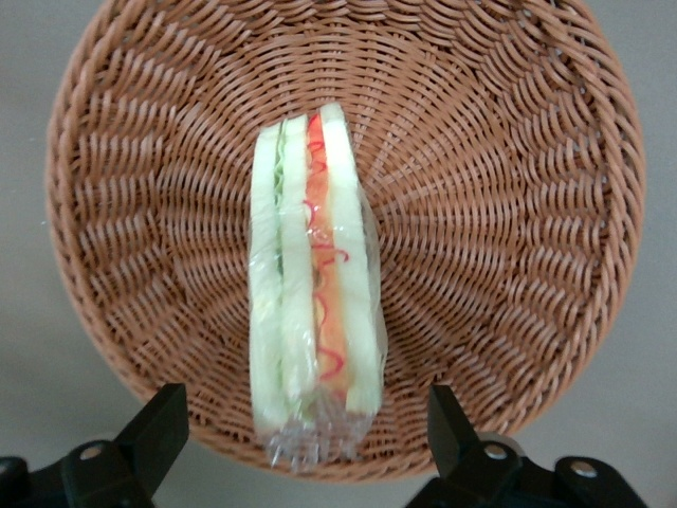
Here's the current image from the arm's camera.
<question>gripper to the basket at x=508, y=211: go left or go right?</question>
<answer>I'm going with right.</answer>
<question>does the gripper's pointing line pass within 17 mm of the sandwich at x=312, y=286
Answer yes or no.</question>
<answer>No.</answer>
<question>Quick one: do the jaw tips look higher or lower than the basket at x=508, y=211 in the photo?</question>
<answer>In the photo, the jaw tips appear lower than the basket at x=508, y=211.</answer>
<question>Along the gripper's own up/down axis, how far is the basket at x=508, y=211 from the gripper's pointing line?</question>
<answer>Moving 67 mm up aligns it.</answer>
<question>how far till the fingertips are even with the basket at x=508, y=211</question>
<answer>80 mm in the pointing direction.</answer>
